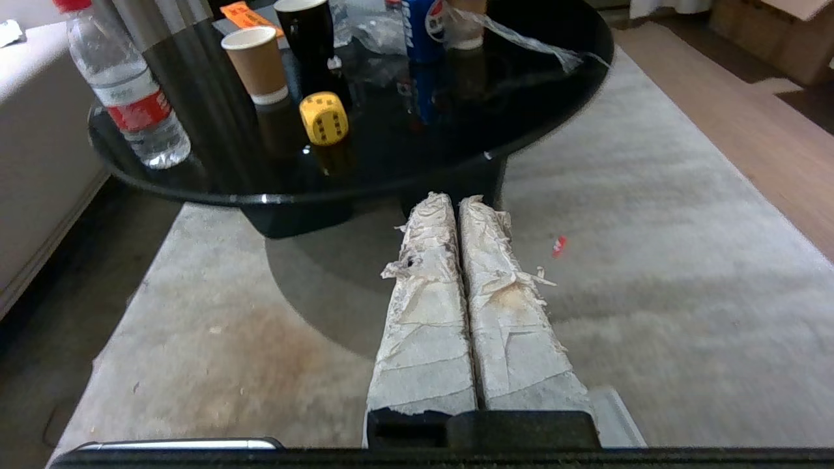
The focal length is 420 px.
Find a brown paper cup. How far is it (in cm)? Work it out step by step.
Pixel: (250, 44)
Opposite edges: (246, 28), (262, 104)
Size in pixels = √((262 − 246)² + (104 − 28)²) = 78 px
Actual size ≈ 11.6 cm
Distance = focal length × actual size ÷ size in pixels = 420 × 11.6 ÷ 78 = 62.5 cm
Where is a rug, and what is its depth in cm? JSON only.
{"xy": [690, 300], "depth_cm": 81.4}
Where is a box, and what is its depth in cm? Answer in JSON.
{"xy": [780, 28], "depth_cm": 134.7}
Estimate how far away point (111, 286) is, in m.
1.020
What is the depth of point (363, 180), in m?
0.491
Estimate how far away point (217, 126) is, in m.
0.629
